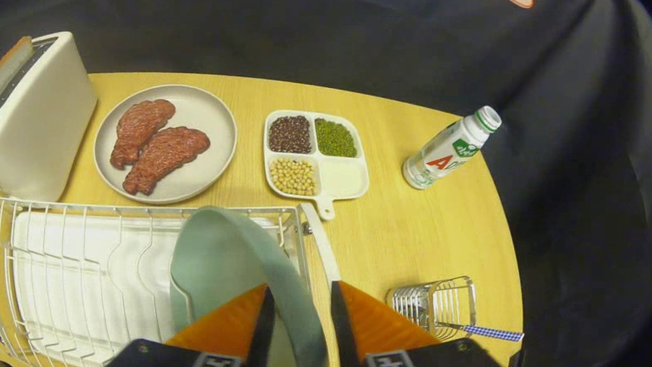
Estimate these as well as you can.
The estimated distance from the spoon at <490, 332> to pixel <94, 92> is 63.6 centimeters.
In the real scene, pixel <489, 320> and pixel <113, 160> are separated by 66.8 centimeters, point to point.
Measured from the camera, the spoon at <490, 332> is 20.1 centimeters away.
Between pixel <94, 92> and pixel <417, 58>, the one that comes first in depth is pixel <94, 92>.
Of pixel <466, 50> and pixel <113, 160>, the camera is closer to pixel <113, 160>.
